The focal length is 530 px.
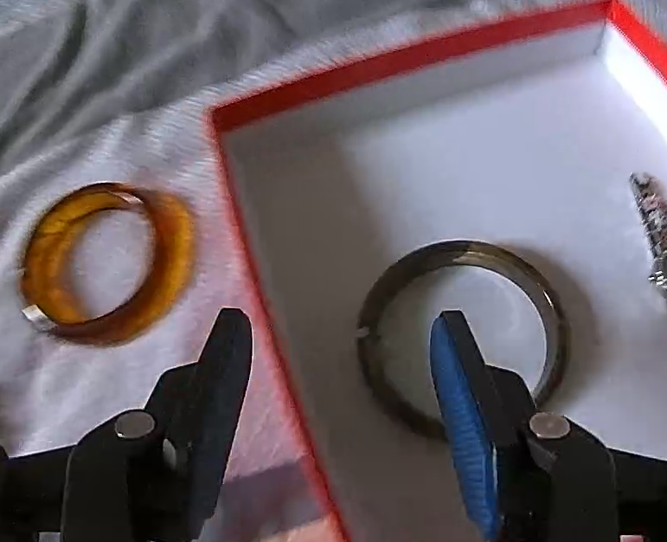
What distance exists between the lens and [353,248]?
0.690ft

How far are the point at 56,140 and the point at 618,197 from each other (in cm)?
27.9

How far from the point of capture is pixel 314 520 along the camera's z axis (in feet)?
0.549

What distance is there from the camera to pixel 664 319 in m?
0.184

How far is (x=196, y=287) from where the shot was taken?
0.210m

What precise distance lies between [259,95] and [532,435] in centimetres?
16.8

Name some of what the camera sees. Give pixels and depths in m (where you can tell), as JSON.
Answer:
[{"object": "red box", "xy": [416, 57], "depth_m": 0.212}, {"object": "dark bangle", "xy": [374, 361]}, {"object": "amber bangle", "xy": [109, 261]}]

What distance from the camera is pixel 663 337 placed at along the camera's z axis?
0.182 meters

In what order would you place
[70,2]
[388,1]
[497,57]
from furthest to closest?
[70,2] > [388,1] > [497,57]

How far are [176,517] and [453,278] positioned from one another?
152 mm

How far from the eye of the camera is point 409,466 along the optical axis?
6.83 inches

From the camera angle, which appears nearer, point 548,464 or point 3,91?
point 548,464

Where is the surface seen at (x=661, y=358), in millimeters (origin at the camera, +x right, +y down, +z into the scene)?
(126, 39, 178)

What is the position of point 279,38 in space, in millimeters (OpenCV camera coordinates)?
(-30, -125, 268)

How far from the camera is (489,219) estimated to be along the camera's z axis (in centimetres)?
21.1

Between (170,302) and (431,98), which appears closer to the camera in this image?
(170,302)

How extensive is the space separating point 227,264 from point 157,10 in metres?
0.192

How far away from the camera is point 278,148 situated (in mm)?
224
